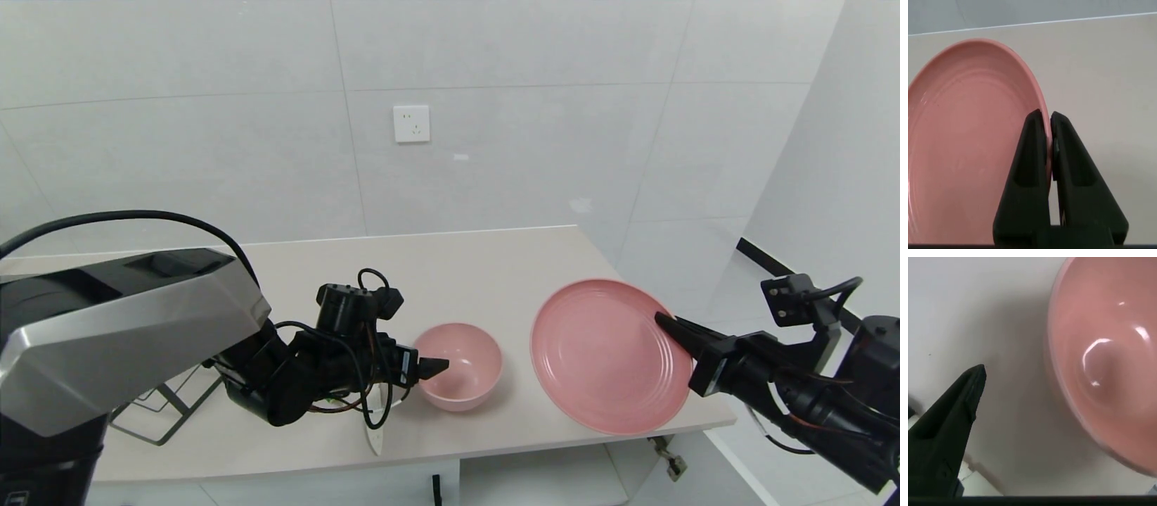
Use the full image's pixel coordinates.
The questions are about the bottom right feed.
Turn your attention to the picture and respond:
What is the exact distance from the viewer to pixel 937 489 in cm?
7.4

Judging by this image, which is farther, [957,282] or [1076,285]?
[957,282]

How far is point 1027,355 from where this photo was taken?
18.8 cm

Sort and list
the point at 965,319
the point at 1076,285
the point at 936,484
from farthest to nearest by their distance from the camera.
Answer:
1. the point at 965,319
2. the point at 1076,285
3. the point at 936,484

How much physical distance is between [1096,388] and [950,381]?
0.116 m

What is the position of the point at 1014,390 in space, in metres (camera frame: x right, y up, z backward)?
(-0.014, -0.007, -0.181)

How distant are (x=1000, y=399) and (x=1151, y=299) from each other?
0.468ft

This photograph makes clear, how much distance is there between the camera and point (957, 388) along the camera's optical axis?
0.350 feet

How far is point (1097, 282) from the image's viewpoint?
160mm

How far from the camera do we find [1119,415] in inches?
7.02

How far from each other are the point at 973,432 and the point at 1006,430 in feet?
0.078

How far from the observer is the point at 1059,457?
177 mm

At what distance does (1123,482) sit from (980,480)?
0.117m

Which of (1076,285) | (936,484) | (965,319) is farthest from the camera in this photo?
(965,319)

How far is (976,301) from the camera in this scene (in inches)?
7.46

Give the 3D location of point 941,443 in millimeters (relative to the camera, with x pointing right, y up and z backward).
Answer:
(-31, -21, -80)

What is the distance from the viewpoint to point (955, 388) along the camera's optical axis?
0.107 meters

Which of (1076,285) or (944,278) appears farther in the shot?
(944,278)

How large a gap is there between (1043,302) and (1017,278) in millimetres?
30

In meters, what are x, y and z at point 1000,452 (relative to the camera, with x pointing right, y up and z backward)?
(-0.023, -0.052, -0.170)

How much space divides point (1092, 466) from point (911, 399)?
0.146 m

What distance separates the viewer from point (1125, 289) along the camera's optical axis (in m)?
0.168
